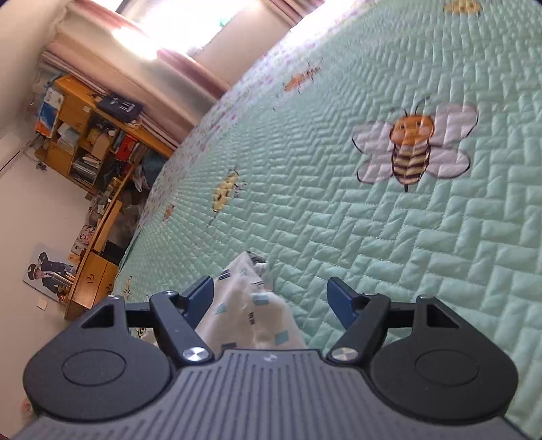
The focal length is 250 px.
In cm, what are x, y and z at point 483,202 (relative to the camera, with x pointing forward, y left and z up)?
(13.5, -15.4, 1.3)

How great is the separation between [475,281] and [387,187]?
4.93 inches

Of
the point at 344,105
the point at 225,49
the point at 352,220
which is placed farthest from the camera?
the point at 225,49

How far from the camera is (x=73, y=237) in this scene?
1845mm

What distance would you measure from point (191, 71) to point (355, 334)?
239.3 centimetres

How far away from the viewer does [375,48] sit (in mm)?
400

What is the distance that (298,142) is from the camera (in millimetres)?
408

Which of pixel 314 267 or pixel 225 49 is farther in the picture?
pixel 225 49

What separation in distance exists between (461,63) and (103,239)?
6.827 feet

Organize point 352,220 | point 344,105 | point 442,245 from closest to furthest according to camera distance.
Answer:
point 442,245
point 352,220
point 344,105

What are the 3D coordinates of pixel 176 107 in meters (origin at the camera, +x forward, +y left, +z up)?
(1.998, 0.852, 1.017)

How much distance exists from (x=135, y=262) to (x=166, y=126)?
67.41 inches

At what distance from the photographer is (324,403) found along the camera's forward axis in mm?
40

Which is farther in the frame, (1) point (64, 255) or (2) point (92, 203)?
(2) point (92, 203)

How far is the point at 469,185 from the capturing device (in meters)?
0.151

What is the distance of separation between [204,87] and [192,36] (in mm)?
853

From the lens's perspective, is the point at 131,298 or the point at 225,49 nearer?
the point at 131,298

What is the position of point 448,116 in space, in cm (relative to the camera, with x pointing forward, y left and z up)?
(19.5, -18.0, 10.6)

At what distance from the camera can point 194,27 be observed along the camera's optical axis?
2.068 metres

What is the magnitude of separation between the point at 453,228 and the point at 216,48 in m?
2.393

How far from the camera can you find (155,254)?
702mm

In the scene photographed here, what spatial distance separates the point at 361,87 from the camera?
13.98 inches

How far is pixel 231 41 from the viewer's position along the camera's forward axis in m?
1.824
